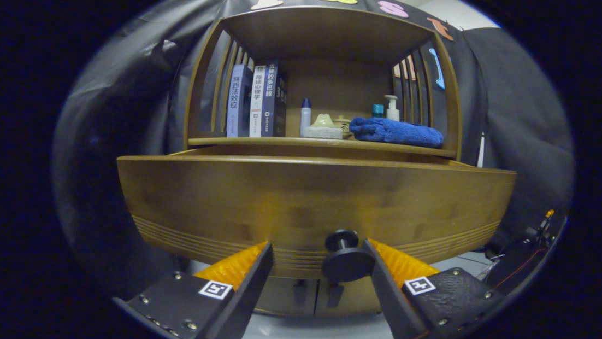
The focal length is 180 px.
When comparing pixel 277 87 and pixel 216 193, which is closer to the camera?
pixel 216 193

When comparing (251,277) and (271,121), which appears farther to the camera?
(271,121)

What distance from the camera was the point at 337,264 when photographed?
105 millimetres

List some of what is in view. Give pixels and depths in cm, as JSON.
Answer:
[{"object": "small bottle", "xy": [305, 116], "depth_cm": 50.9}, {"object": "folded blue towel", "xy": [395, 132], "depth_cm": 28.9}, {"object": "round dark knob", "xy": [345, 255], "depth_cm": 10.3}, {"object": "pump bottle", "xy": [393, 108], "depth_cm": 49.8}, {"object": "countertop", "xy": [269, 141], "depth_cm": 28.7}, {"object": "pale soap-like block", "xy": [324, 131], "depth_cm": 31.9}]

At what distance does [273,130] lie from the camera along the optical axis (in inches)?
18.40

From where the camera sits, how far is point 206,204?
0.133 metres

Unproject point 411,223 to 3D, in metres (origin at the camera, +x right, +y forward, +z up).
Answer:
(0.094, 0.126, -0.053)

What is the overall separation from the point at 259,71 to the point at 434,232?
560 millimetres

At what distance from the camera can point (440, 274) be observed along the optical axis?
0.188 feet

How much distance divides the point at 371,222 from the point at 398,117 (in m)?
0.518

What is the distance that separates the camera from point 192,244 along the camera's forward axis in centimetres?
14.5

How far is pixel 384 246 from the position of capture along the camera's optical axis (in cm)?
11.8

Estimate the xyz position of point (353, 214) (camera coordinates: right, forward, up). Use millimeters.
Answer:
(39, 127, -38)

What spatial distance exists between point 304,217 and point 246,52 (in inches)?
25.80

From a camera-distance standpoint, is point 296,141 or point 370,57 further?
point 370,57

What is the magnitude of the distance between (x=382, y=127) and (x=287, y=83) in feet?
1.383

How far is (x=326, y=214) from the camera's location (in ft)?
0.421

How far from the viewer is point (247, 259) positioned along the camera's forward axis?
111mm
